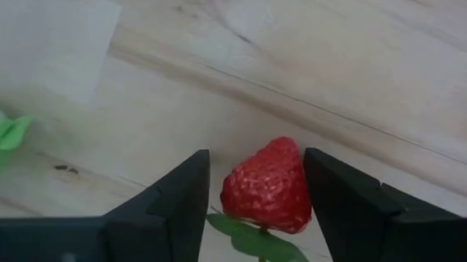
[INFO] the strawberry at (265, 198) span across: 3.1 cm.
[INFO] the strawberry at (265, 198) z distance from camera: 9.2 cm.
